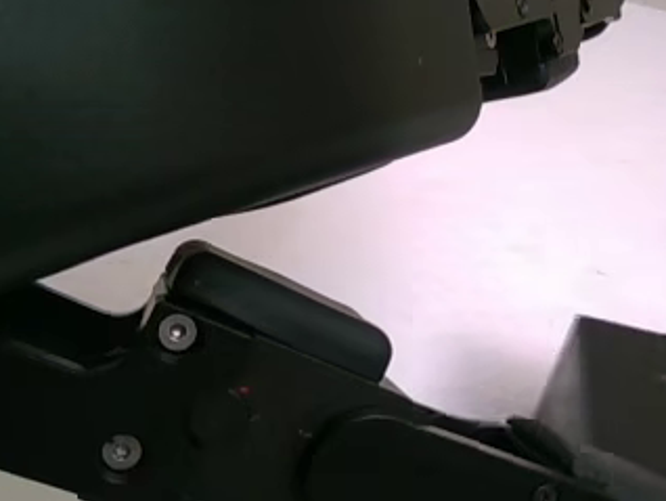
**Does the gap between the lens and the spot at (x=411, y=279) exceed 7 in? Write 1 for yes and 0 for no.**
1

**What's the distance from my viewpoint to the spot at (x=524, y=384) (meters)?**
0.240 m

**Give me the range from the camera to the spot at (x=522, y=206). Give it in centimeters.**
31.4 cm

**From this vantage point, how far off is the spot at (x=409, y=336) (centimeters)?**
24.9 cm

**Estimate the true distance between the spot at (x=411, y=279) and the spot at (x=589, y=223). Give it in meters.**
0.087 m

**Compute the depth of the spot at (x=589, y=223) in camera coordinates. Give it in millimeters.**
313 mm

